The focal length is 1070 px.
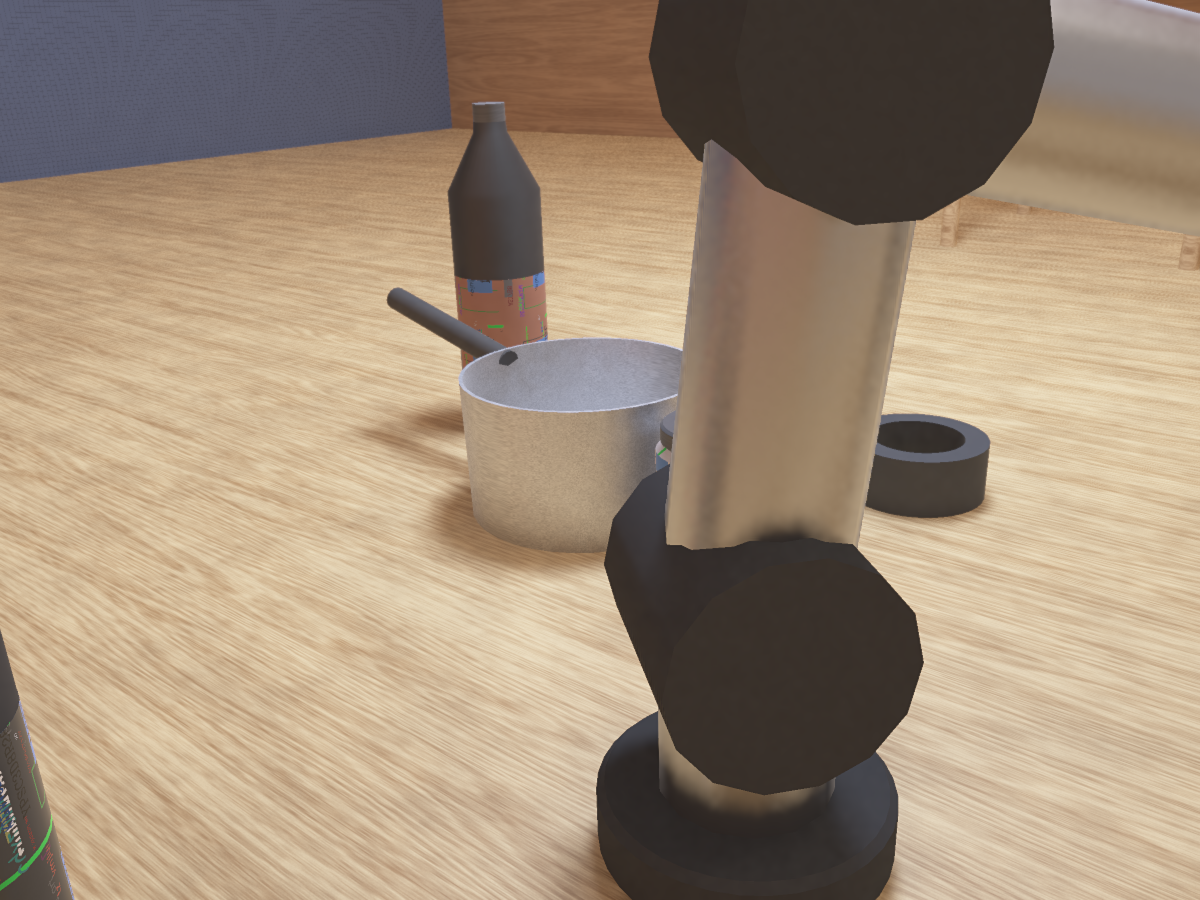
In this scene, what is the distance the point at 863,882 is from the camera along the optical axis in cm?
46.6

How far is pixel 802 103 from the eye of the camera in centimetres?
34.4

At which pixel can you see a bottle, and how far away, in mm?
(497, 236), 987 mm

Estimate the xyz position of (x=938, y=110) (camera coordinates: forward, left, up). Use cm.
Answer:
(35.3, -11.2, 11.2)

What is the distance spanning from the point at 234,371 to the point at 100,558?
1.627 ft

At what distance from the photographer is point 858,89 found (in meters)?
0.345

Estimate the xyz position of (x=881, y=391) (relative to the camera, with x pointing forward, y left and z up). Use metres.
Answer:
(0.423, -0.112, 0.023)

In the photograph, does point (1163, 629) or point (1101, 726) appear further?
point (1163, 629)

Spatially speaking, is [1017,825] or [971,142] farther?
[1017,825]

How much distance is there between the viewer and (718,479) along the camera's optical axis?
1.388 feet

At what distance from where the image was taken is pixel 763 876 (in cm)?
45.3

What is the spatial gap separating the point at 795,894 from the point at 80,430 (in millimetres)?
932

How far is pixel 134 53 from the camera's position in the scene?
3404mm

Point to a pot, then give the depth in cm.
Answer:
[555,454], 78.5 cm

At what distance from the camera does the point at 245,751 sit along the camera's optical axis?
60.1 cm

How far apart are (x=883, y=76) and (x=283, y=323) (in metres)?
1.276

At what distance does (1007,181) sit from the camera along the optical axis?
0.405 m

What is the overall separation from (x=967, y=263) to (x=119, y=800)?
1517 mm

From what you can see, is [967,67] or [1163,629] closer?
[967,67]
